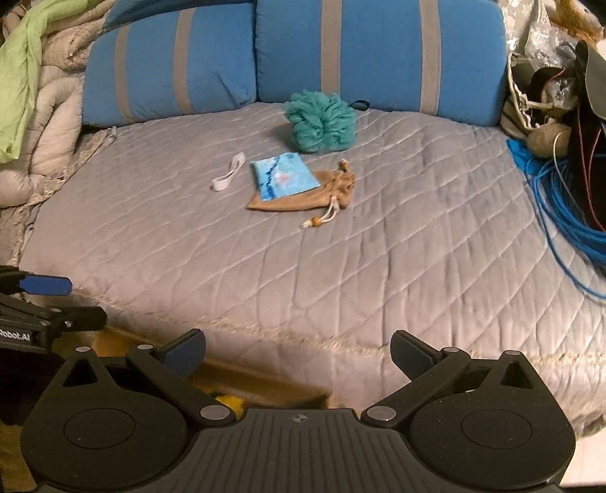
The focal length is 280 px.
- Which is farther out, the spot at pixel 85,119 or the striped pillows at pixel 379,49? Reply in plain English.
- Between the spot at pixel 85,119 and the striped pillows at pixel 379,49, the greater distance from the camera belongs to the spot at pixel 85,119.
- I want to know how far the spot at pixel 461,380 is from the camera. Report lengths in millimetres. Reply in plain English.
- The spot at pixel 461,380 sits 75mm from the camera.
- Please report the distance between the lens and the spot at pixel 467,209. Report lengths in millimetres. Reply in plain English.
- The estimated depth of the spot at pixel 467,209 from the camera is 337mm.
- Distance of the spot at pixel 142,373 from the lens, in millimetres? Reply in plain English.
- The camera sees the spot at pixel 142,373 at a depth of 71mm.
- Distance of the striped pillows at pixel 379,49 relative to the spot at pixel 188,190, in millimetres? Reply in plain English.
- Measured point to point, the spot at pixel 188,190 and the striped pillows at pixel 379,49 are 482mm apart.
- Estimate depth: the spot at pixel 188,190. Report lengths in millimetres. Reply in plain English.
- In this image, the depth of the spot at pixel 188,190 is roughly 423mm.
